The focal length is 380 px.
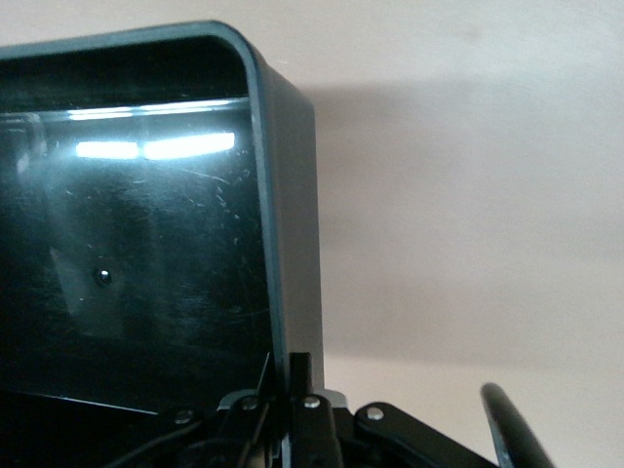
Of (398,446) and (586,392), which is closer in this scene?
(398,446)

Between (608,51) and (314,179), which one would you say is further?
(608,51)

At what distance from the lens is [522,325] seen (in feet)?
1.156

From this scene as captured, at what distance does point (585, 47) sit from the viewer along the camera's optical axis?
0.267m

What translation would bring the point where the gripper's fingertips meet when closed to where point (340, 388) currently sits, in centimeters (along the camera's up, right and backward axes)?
(-11.1, 4.0, -25.5)

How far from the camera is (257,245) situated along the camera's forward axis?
0.217m

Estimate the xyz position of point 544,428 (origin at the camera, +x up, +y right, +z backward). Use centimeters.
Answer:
(-20.1, 23.9, -38.9)

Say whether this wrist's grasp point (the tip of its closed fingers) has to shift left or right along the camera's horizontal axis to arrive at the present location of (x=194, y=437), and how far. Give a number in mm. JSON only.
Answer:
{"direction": "left", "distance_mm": 23}

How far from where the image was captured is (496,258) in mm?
334

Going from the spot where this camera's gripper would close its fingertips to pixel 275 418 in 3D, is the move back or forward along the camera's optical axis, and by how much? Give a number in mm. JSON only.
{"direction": "back", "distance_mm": 35}

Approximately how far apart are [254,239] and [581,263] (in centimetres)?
28.6

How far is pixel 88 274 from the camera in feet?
0.803

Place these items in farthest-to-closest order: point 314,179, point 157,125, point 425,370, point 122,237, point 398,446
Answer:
point 425,370, point 122,237, point 157,125, point 314,179, point 398,446

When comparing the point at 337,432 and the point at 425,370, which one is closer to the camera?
the point at 337,432

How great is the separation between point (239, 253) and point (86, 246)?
0.104m

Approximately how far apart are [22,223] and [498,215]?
1.171 ft

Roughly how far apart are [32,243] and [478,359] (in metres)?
0.391

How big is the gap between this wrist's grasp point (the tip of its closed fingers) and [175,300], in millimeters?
107

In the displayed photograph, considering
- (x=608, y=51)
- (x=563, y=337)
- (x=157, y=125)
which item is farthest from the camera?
(x=563, y=337)

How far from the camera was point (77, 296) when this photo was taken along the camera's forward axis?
0.251m

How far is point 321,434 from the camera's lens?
3.77 inches

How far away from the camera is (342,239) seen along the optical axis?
355 mm

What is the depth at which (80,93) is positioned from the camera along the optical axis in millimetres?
179

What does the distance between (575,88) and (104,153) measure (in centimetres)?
32.8

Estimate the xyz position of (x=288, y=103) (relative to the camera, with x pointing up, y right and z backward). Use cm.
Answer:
(4.7, -0.9, -13.4)

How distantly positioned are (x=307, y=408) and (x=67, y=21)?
1.264ft

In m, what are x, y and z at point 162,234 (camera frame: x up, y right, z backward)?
(0.001, -0.091, -0.226)
